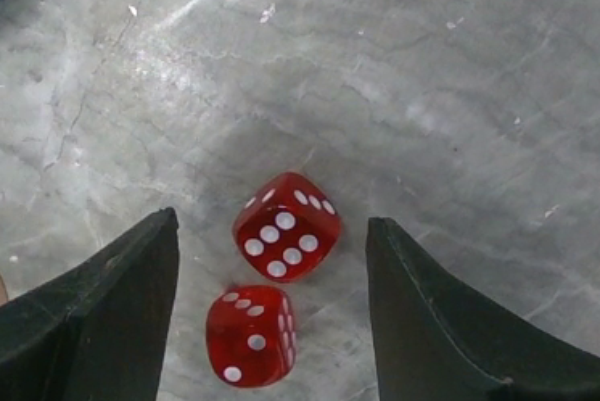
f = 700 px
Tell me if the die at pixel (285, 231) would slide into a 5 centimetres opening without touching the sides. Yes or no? Yes.
